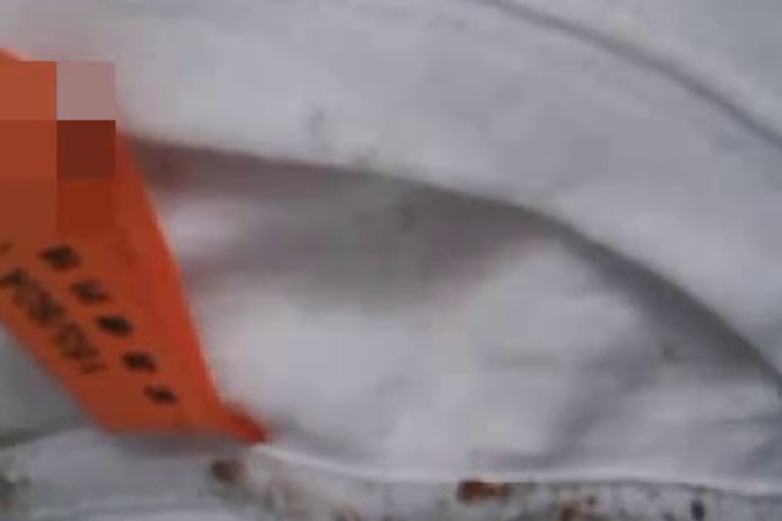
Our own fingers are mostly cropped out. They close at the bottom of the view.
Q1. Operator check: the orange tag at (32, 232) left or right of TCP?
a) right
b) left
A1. b

